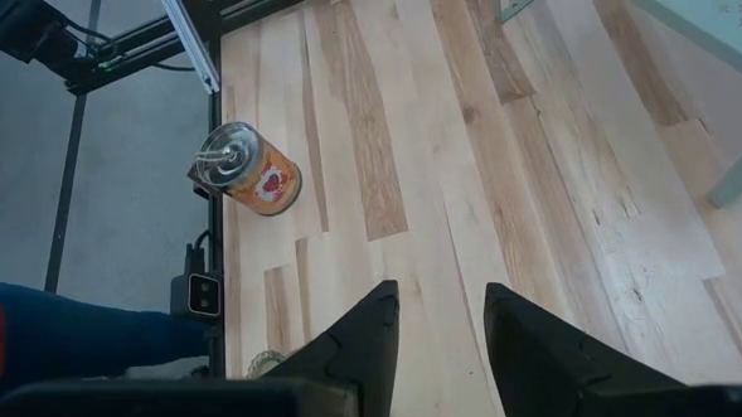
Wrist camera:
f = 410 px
Check whether the orange tin seen at column 245, row 168 sits less than 60 cm away from the jaw tips. (Y/N)
Y

